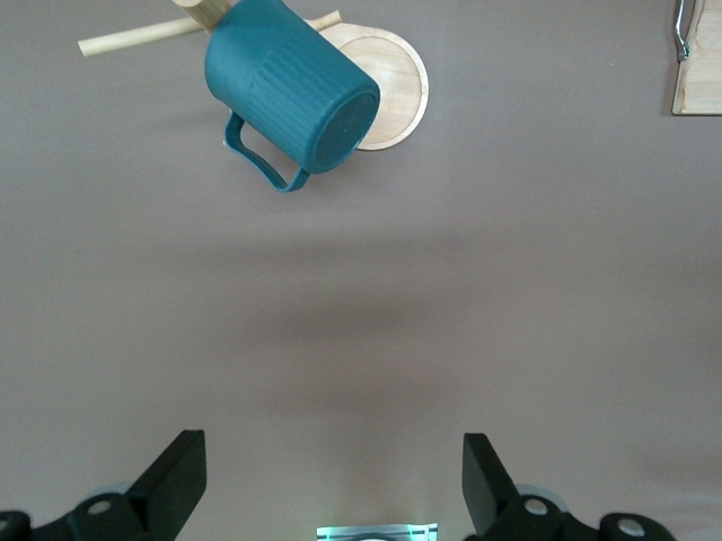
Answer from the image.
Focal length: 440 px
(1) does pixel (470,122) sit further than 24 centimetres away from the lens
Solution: Yes.
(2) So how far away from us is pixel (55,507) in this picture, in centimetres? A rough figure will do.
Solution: Approximately 67 centimetres.
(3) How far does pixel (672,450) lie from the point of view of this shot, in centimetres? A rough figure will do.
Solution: Approximately 68 centimetres.
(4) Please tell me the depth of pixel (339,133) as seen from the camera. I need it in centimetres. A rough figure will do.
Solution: Approximately 32 centimetres.
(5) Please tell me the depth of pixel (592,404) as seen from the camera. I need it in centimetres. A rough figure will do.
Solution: Approximately 65 centimetres.
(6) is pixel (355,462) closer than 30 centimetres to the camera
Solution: No.
